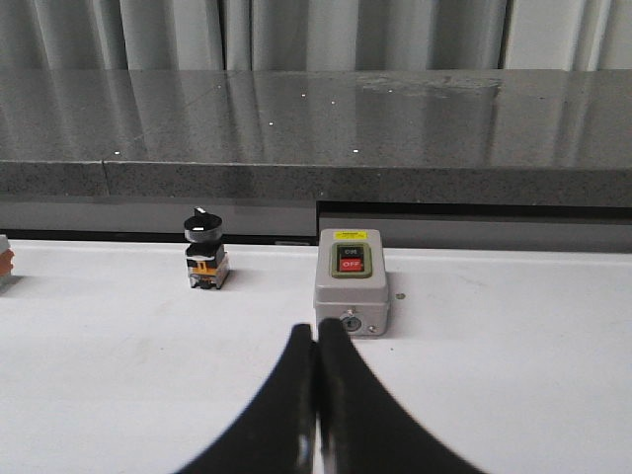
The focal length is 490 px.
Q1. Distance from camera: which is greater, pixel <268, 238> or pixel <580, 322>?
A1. pixel <268, 238>

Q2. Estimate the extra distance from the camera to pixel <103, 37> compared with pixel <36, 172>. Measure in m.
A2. 0.543 meters

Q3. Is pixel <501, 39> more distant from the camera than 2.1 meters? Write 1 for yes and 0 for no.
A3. 0

